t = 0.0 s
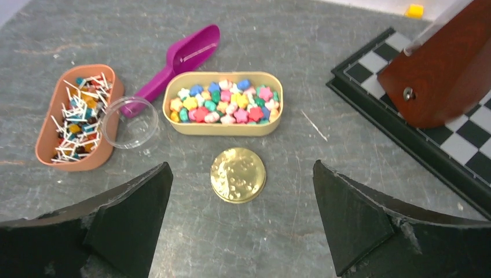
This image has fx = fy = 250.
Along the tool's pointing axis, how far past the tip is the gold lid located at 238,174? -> 11 cm
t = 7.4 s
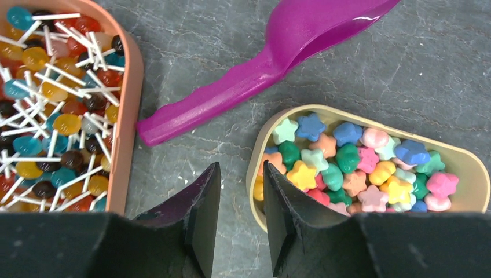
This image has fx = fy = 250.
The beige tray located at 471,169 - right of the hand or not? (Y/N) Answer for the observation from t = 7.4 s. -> Y
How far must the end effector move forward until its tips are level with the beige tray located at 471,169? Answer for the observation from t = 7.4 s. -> 3 cm
